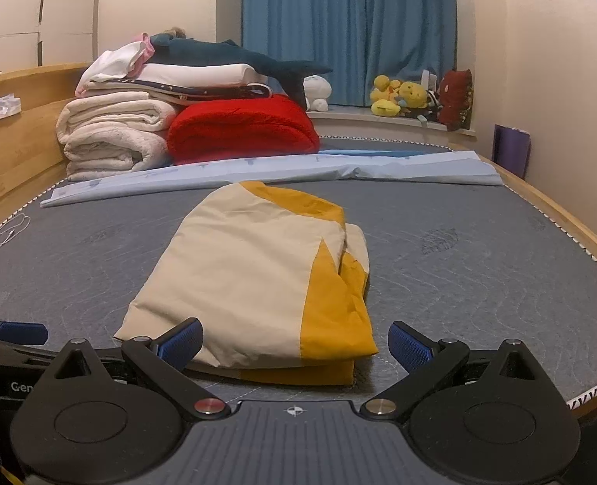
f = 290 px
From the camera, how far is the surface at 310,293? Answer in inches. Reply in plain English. Roughly 13.0 inches from the viewpoint.
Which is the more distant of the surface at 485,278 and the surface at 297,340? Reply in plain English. The surface at 485,278 is more distant.
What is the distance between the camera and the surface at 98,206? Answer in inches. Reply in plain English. Around 31.4 inches.
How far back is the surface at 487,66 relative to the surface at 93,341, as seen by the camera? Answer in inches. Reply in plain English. By about 34.1 inches.
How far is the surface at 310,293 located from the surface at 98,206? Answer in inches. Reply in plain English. The distance is about 33.3 inches.
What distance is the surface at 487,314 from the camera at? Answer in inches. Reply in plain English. Its depth is about 14.7 inches.
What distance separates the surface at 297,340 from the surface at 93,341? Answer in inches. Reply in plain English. Close to 12.0 inches.
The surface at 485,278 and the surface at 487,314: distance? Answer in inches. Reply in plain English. It comes to 4.1 inches.
